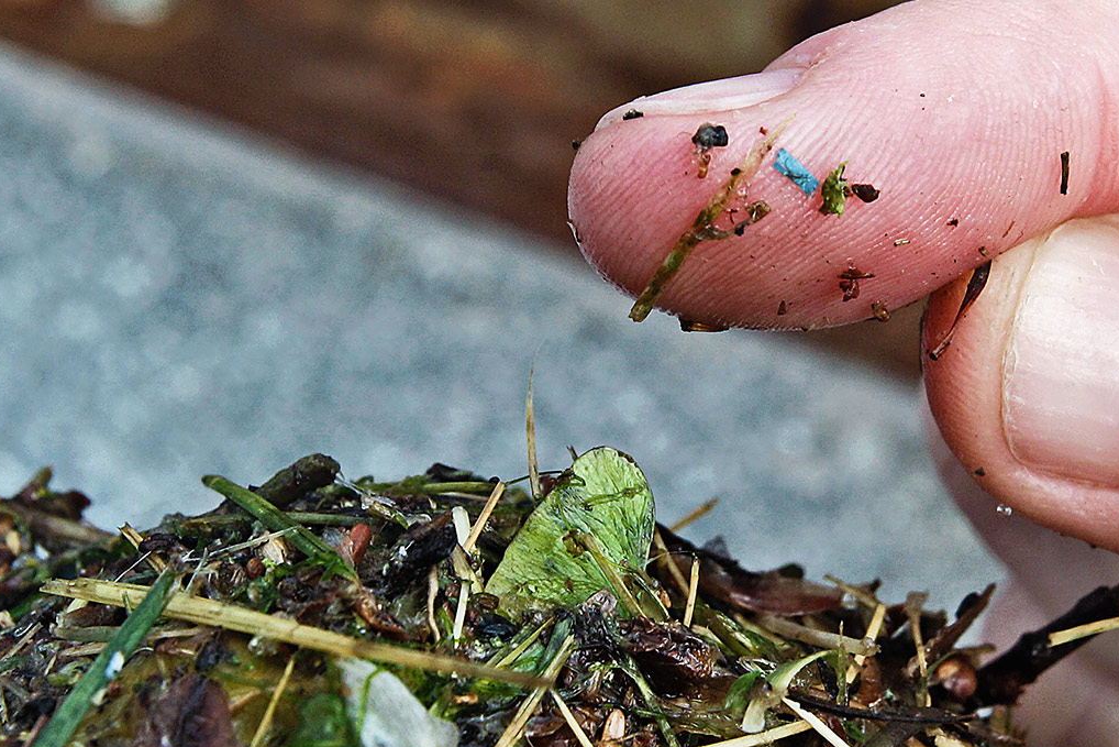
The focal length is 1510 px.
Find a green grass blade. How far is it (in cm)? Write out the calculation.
Pixel: (281, 525)
Edges: (206, 475), (358, 577)
Apparent size = sqrt((358 - 206)**2 + (577 - 475)**2) = 183 px
Physical size ~ 1.1 cm
Distance from the camera = focal length * physical size / apparent size = 1510 * 1.1 / 183 = 9.1 cm
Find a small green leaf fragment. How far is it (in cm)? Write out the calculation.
Pixel: (560, 526)
Edges: (506, 612), (641, 472)
Apparent size = sqrt((641 - 506)**2 + (612 - 472)**2) = 194 px
Physical size ~ 1.2 cm
Distance from the camera = focal length * physical size / apparent size = 1510 * 1.2 / 194 = 9.3 cm
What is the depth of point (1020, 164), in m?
0.105
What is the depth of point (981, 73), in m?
0.105
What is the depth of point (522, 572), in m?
0.089
